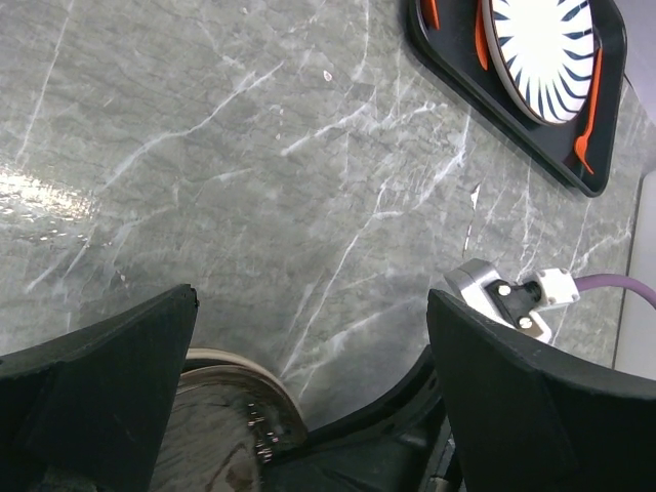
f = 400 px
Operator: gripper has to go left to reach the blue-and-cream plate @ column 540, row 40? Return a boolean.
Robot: False
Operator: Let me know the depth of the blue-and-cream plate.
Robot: ~40.8 centimetres.
